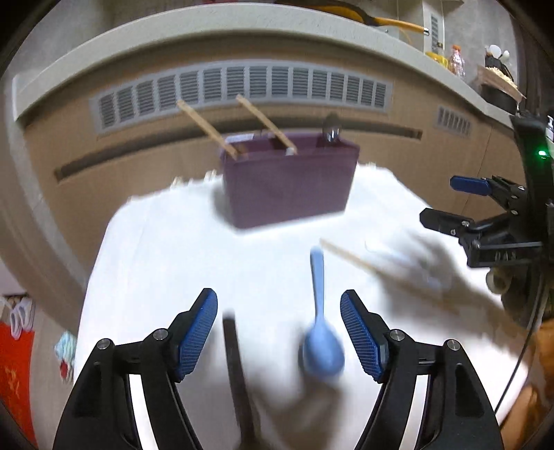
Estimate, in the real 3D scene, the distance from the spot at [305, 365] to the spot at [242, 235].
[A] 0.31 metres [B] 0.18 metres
[B] 0.18 metres
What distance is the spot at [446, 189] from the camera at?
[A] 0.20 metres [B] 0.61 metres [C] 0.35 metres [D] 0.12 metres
[B] 0.61 metres
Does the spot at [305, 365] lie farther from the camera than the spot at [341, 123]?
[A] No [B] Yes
[A] No
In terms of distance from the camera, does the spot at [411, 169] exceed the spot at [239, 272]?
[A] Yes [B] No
[A] Yes
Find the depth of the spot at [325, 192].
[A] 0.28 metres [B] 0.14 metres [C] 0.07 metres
[A] 0.28 metres
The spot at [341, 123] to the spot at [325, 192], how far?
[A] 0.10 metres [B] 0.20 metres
[B] 0.20 metres
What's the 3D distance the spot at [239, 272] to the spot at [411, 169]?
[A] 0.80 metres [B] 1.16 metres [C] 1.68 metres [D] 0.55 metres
[D] 0.55 metres
